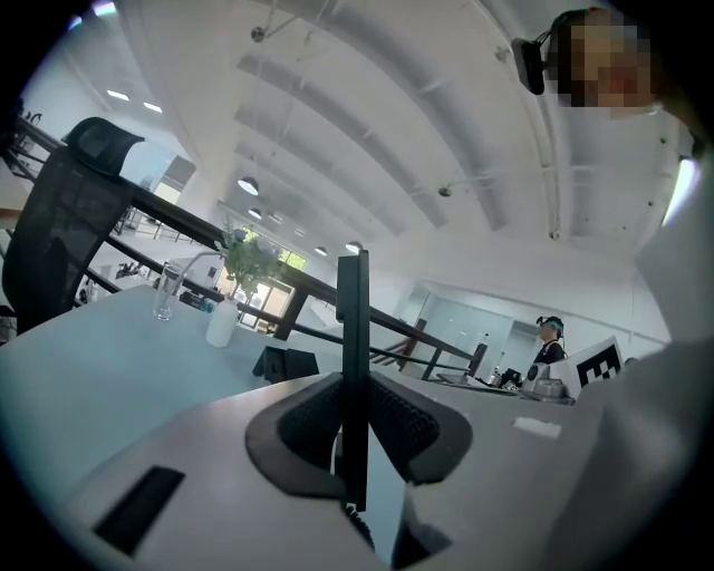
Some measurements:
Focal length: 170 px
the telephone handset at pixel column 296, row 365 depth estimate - 0.32 meters
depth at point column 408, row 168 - 2.93 meters
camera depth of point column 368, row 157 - 2.99 meters
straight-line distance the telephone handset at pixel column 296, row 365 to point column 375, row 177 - 4.28 meters
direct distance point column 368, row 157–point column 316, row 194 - 2.58 meters
